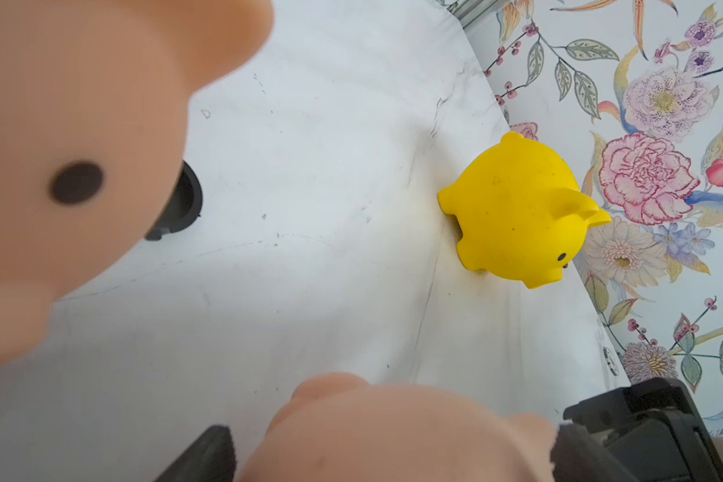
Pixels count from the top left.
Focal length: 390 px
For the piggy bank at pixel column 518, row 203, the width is 109 mm.
